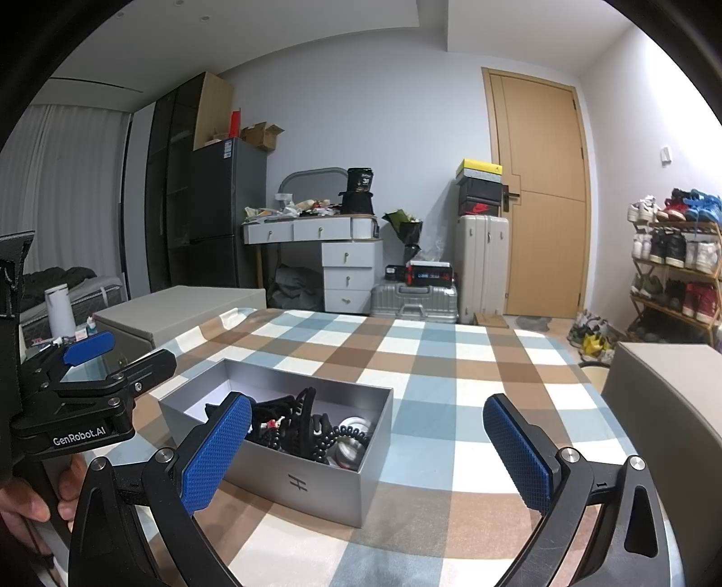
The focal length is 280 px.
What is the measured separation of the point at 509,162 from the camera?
1.729 metres

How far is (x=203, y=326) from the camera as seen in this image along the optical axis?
484 millimetres

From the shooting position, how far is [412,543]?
0.448ft

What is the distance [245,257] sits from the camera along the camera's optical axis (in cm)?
194.3

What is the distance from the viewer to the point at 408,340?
19.19 inches

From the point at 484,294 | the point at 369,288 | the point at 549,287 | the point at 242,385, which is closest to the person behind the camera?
the point at 242,385

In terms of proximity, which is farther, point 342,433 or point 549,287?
point 549,287

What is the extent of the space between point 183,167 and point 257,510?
8.731 feet

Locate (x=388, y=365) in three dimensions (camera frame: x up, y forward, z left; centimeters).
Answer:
(-7.4, 39.8, -2.8)

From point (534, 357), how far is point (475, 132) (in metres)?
2.043

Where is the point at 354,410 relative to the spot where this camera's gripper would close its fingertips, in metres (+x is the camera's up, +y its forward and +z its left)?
(-0.048, 0.105, 0.013)

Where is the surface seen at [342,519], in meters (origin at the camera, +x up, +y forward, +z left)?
(-0.139, 0.151, 0.018)

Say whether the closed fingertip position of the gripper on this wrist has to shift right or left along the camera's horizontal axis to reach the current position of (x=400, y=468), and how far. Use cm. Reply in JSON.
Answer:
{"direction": "right", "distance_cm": 2.6}

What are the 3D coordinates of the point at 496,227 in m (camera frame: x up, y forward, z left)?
(0.500, 1.446, -0.741)

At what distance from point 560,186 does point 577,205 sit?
21.7 cm

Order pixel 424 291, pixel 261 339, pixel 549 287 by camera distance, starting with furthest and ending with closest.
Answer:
pixel 549 287
pixel 424 291
pixel 261 339

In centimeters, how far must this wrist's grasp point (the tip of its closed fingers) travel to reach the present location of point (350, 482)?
6.0

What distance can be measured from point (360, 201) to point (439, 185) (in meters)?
0.679

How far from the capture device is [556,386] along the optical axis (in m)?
0.309

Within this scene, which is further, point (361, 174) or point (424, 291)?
point (361, 174)

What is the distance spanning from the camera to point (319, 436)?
20.0 cm

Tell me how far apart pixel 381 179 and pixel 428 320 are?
1.196m

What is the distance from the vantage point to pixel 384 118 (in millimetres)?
1809

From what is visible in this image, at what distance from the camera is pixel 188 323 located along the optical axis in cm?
45.2

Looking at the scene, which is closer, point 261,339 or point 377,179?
point 261,339

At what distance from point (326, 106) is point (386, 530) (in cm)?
257.7

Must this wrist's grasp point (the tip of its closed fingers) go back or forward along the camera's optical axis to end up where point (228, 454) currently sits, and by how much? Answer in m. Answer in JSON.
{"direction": "back", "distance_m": 0.048}
